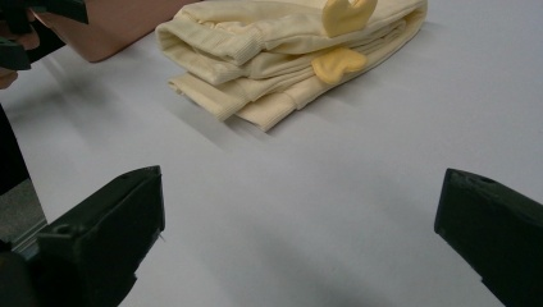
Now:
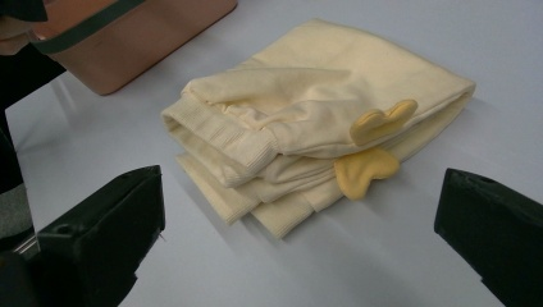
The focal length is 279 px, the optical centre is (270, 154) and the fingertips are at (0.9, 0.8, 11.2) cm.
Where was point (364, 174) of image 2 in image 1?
[338, 66]
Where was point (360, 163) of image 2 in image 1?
[334, 59]
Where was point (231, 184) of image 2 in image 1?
[220, 79]
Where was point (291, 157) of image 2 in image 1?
[273, 53]
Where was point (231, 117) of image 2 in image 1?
[219, 30]
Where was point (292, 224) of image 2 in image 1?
[277, 116]
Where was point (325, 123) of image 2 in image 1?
[301, 21]
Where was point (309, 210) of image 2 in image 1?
[291, 104]
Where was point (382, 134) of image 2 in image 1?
[350, 29]
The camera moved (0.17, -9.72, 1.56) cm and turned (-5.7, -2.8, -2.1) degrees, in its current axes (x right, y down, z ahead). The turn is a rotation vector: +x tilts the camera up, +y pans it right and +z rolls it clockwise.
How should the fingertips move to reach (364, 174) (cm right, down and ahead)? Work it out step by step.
Same point in image 1: (338, 66)
Lens distortion: small
With the camera's turn undone = (338, 66) rotated by (5.7, 2.8, 2.1) degrees = (359, 36)
Disparity in y = 36 − 174 = -138 px
Pixels from centre = 36 − 154 = -118 px
Depth = (focal length × move down − pixels from centre × move ahead) ÷ disparity = (279 × (-9.72) − (-118) × 1.56) ÷ (-138) = (-2711.88 − (-184.08)) ÷ (-138) = -2527.8 ÷ (-138) = 18.3 cm
Right of the camera = (x − centre x) × depth ÷ focal length = (364 − 270) × 18.3 ÷ 279 = 6.2 cm
Down from the camera = (y − centre y) × depth ÷ focal length = (174 − 154) × 18.3 ÷ 279 = 1.3 cm
Offset = (right, down, depth) − fingertips = (6.2, 1.3, 18.3) − (0.9, 0.8, 11.2) = (5.3, 0.5, 7.1) cm
Is that point where the fingertips would close? no
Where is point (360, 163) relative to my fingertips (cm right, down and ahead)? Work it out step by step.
Same point in image 1: (334, 59)
Lens distortion: small
With the camera's turn undone = (334, 59) rotated by (5.7, 2.8, 2.1) degrees = (356, 28)
Disparity in y = 28 − 163 = -135 px
Pixels from centre = 28 − 154 = -126 px
Depth = (focal length × move down − pixels from centre × move ahead) ÷ disparity = (279 × (-9.72) − (-126) × 1.56) ÷ (-135) = (-2711.88 − (-196.56)) ÷ (-135) = -2515.32 ÷ (-135) = 18.6 cm
Right of the camera = (x − centre x) × depth ÷ focal length = (360 − 270) × 18.6 ÷ 279 = 6.0 cm
Down from the camera = (y − centre y) × depth ÷ focal length = (163 − 154) × 18.6 ÷ 279 = 0.6 cm
Offset = (right, down, depth) − fingertips = (6.0, 0.6, 18.6) − (0.9, 0.8, 11.2) = (5.1, -0.2, 7.4) cm
Is that point where the fingertips would close? no
